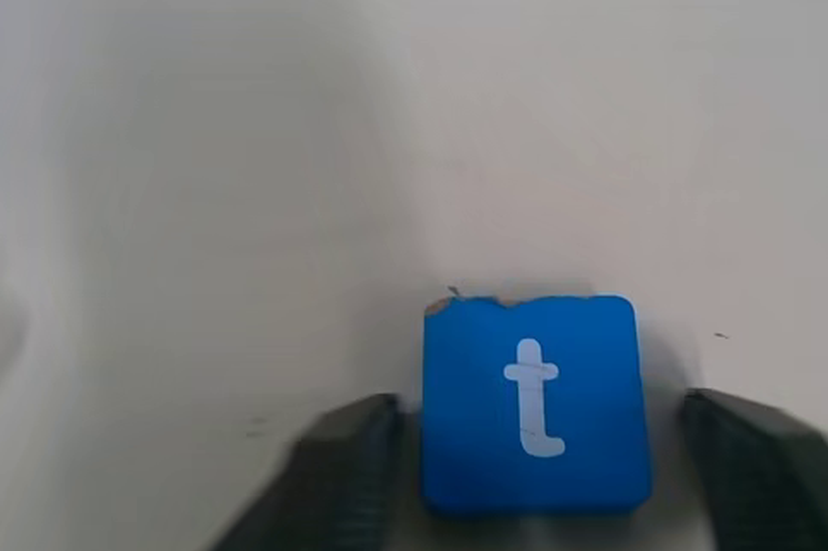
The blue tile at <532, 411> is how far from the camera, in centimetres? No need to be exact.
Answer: roughly 10 centimetres
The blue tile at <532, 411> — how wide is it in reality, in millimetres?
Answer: roughly 31 millimetres
